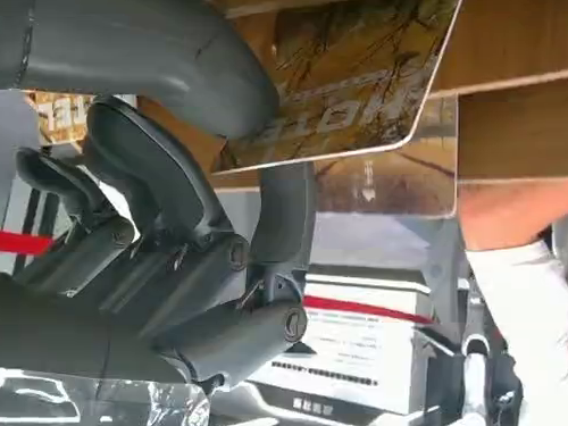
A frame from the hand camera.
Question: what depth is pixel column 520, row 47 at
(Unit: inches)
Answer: About 5.1 inches.

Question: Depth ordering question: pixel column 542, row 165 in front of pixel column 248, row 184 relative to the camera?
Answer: Yep.

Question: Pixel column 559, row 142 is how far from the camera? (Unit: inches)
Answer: About 5.8 inches.

